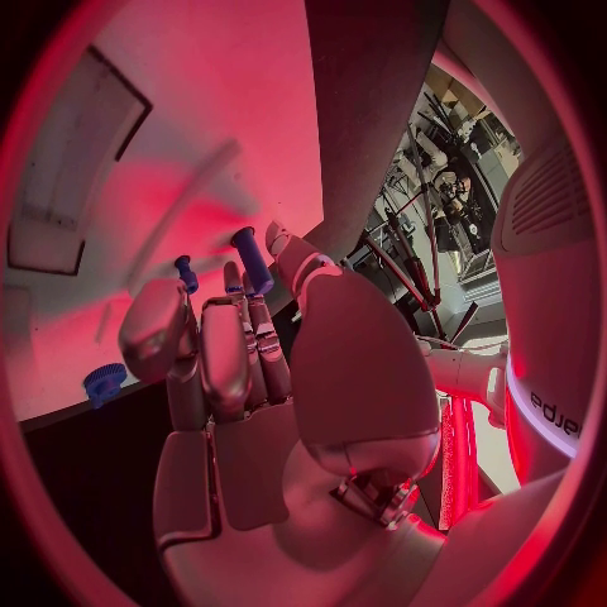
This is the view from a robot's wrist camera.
What distance is pixel (x=226, y=251) from the camera at? I need it in mm. No need to be exact. -> Pixel (x=226, y=251) sits about 135 mm away.
is the camera less than 72 mm away from pixel (x=232, y=257) -> no
Estimate the distance that separates pixel (x=224, y=132) and pixel (x=226, y=251). I need it in mm. No need to be exact. -> Roughly 83 mm.
